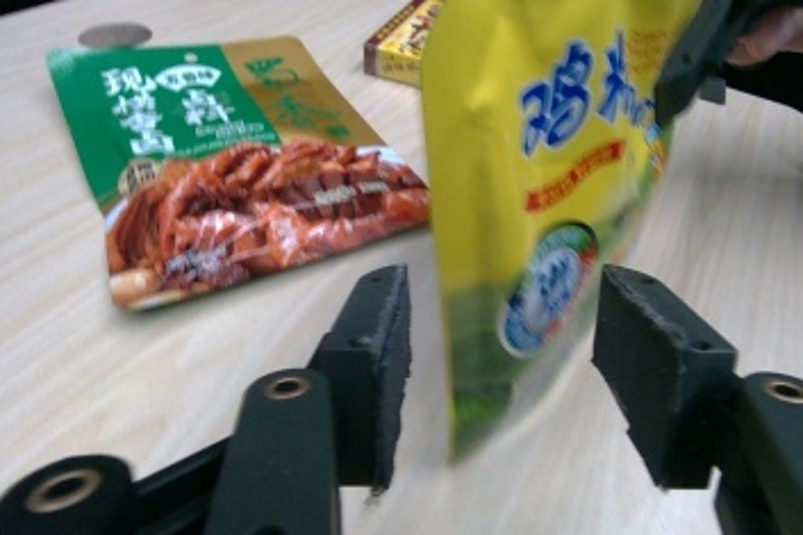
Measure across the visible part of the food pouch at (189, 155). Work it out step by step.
Actual size ≈ 15.8 cm
Opposite edges: (90, 183), (353, 110)
Apparent size = √((353 - 90)² + (183 - 110)²) = 273 px
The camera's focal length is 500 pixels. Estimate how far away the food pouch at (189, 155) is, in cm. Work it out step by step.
Depth = focal length × actual size / apparent size = 500 × 15.8 / 273 = 28.9 cm
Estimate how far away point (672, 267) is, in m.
0.27
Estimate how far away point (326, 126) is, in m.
0.32
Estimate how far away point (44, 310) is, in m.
0.21
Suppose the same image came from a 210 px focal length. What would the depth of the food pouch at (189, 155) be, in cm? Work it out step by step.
Depth = focal length × actual size / apparent size = 210 × 15.8 / 273 = 12.2 cm
